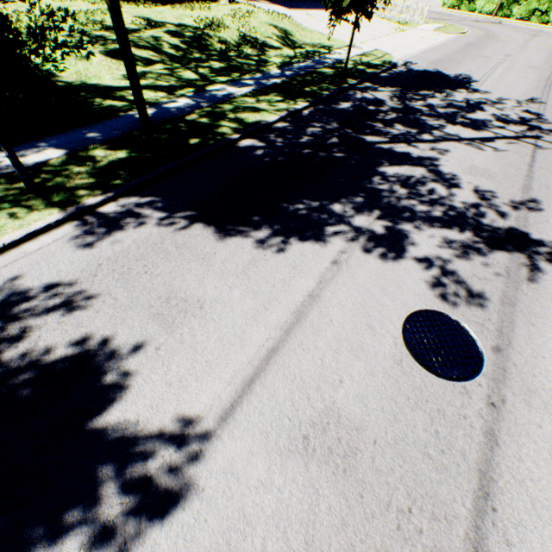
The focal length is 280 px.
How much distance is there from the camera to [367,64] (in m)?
13.7

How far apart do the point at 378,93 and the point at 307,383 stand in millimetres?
12258

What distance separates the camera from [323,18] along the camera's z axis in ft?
65.3

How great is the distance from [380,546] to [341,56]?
18356mm

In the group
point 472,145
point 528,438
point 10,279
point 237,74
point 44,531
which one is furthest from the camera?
point 237,74

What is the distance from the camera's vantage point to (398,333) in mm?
4074

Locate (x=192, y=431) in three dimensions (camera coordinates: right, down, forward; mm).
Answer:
(-932, 1743, 3090)

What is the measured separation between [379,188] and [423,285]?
9.68ft

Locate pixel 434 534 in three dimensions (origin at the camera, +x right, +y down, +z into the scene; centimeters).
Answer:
(154, 252, 269)

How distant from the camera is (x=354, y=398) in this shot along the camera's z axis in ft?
11.3

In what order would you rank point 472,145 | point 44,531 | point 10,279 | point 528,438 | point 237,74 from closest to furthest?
point 44,531, point 528,438, point 10,279, point 472,145, point 237,74

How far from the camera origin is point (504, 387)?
3.66 metres

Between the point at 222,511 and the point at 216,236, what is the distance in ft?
12.9

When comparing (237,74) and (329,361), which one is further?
(237,74)

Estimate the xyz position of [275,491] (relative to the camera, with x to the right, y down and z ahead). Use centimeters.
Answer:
(0, 219, 281)

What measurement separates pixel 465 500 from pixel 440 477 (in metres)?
0.27

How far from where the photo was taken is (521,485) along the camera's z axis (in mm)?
2979

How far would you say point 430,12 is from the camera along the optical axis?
99.6 ft

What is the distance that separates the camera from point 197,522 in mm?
2615

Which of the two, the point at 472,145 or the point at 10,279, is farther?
the point at 472,145

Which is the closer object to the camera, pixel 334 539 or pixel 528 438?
pixel 334 539

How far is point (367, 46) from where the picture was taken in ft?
53.7

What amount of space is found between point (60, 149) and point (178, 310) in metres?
5.63
